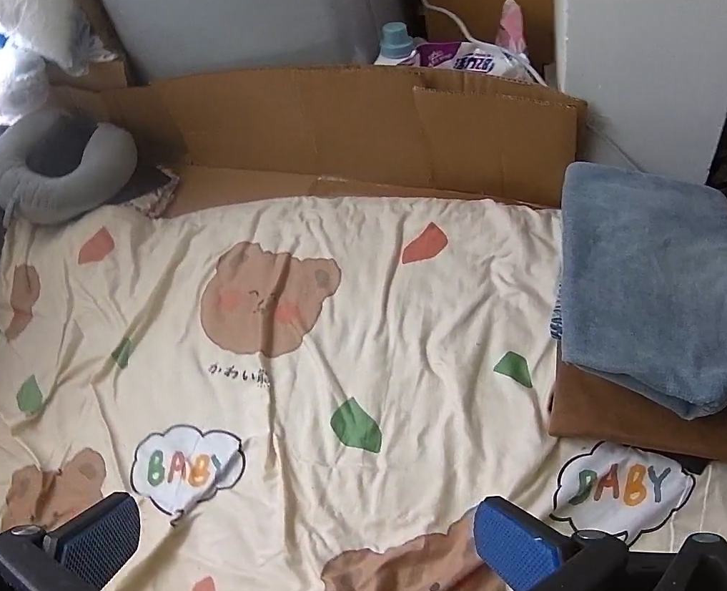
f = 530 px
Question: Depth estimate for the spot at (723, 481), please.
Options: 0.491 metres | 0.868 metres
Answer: 0.491 metres

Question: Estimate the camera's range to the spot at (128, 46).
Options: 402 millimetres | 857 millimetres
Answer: 857 millimetres

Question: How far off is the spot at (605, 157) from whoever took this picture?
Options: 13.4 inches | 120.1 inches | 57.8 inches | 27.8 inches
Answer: 27.8 inches

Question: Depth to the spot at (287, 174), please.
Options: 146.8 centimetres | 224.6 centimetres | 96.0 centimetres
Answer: 96.0 centimetres

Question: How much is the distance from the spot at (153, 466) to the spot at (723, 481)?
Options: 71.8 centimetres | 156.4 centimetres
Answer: 71.8 centimetres

